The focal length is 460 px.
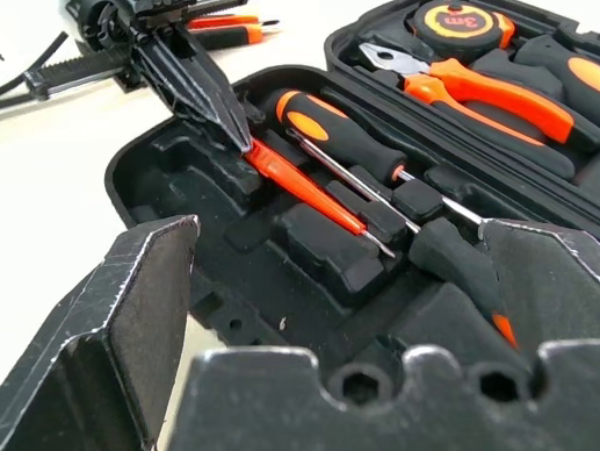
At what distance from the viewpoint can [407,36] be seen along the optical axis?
11.81 inches

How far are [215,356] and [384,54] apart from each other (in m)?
0.274

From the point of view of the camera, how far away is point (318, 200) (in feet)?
0.701

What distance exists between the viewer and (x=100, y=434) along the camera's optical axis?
64 mm

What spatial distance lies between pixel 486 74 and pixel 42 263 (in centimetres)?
26.7

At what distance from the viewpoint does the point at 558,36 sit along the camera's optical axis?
28.7cm

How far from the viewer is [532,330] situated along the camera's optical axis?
82 mm

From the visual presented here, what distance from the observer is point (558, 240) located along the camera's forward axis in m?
0.072

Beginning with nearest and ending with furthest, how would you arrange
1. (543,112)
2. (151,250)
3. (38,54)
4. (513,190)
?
(151,250) < (513,190) < (543,112) < (38,54)

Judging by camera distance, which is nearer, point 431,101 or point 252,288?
point 252,288

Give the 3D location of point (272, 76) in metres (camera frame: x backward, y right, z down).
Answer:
(-0.272, -0.016, -0.089)

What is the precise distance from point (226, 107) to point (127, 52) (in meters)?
0.059

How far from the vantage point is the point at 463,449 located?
4.3 centimetres

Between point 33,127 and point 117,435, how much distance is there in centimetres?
30.0

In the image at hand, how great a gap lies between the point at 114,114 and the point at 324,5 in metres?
0.181

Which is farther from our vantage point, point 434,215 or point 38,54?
point 38,54

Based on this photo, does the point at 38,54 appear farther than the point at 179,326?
Yes

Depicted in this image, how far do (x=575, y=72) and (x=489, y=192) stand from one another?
0.358 ft

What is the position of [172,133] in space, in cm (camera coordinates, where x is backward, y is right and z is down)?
(-24.5, -6.8, -5.0)

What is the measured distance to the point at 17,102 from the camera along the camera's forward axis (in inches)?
12.64

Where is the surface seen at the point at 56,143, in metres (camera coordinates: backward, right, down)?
(-0.293, -0.156, -0.053)

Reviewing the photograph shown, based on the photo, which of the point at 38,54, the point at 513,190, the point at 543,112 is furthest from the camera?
the point at 38,54

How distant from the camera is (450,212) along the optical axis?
0.695 ft
